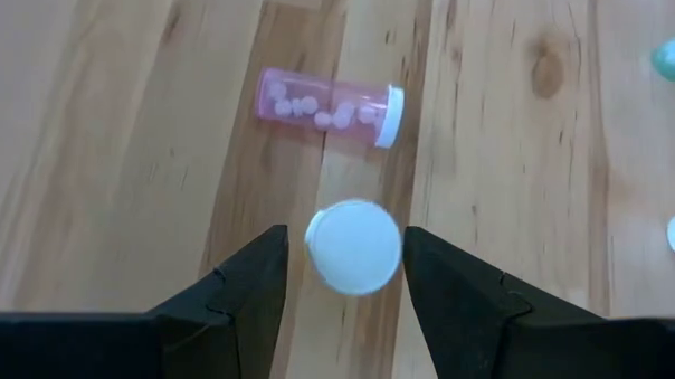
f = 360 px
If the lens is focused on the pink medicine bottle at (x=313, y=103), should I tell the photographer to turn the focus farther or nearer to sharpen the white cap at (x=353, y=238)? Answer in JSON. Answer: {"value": "nearer"}
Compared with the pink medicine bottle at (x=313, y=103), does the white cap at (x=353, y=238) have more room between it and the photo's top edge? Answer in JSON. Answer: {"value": "yes"}
